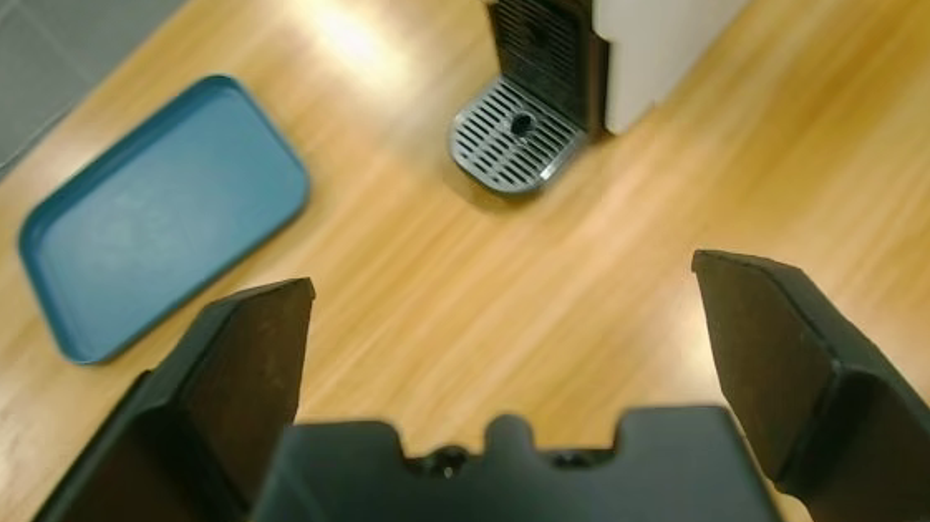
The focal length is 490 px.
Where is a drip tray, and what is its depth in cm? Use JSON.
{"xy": [513, 141], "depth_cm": 35.1}
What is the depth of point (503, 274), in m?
0.35
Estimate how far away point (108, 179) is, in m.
0.42
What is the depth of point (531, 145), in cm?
34.8
